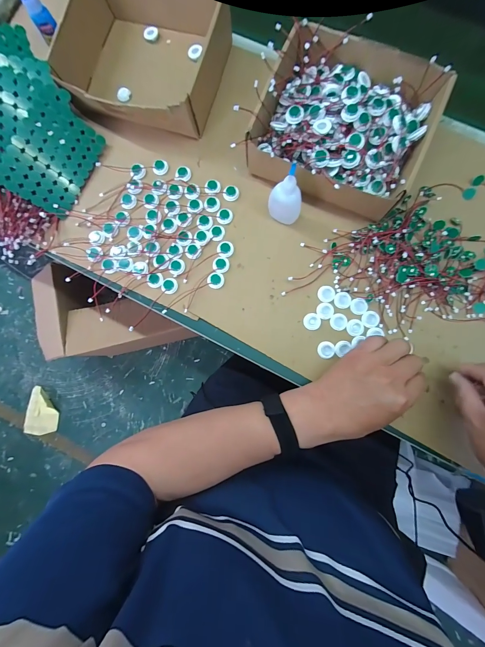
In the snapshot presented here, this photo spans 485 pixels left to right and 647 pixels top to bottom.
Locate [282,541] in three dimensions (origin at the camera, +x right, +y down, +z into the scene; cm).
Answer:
(3.9, 20.9, 26.3)

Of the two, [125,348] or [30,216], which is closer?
[30,216]

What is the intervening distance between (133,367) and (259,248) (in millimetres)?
912

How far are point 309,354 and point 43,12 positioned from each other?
24.31 inches

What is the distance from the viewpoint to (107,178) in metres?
0.414

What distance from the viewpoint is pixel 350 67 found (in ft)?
1.176

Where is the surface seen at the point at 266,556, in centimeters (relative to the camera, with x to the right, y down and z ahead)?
(2.1, 20.5, 24.2)

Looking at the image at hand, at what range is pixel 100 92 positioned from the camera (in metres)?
0.432

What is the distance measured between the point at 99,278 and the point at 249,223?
0.759 feet

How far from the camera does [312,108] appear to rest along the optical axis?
0.352 m

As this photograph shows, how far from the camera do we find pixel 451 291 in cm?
36.5

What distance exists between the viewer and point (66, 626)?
16.8 centimetres

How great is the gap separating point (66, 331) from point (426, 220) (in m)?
0.970

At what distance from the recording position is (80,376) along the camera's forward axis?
3.696 feet

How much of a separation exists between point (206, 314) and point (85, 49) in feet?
1.458

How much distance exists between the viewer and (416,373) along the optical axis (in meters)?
0.311

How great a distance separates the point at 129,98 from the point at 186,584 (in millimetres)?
606

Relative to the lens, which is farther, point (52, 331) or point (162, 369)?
point (162, 369)

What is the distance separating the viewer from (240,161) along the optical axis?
412 millimetres

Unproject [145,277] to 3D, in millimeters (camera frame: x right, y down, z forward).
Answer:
(-139, -66, 392)

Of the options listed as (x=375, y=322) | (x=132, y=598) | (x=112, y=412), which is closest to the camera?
(x=132, y=598)

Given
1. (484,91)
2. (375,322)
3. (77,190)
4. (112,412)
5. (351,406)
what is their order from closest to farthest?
(351,406)
(375,322)
(77,190)
(484,91)
(112,412)
